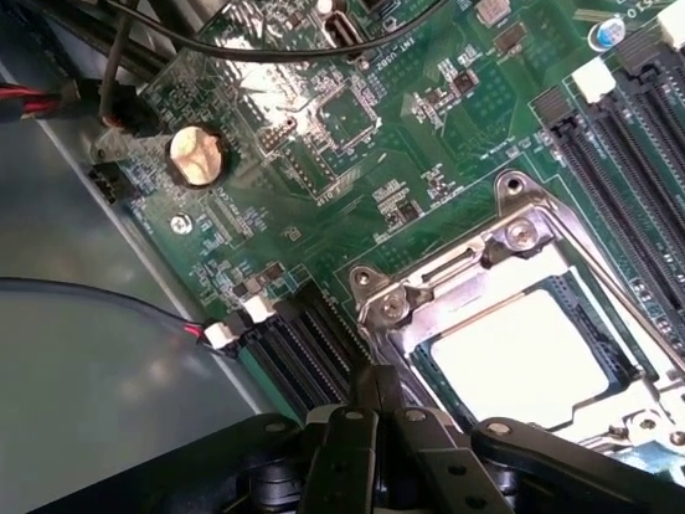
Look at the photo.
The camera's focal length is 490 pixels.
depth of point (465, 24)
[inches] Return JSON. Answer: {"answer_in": 5.3}
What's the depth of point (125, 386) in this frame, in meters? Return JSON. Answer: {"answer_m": 0.151}
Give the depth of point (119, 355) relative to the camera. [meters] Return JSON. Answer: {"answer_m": 0.155}
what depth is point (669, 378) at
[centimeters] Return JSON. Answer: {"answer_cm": 14.8}
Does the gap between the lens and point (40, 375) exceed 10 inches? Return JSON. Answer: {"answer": false}
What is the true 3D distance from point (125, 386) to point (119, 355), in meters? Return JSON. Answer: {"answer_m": 0.010}
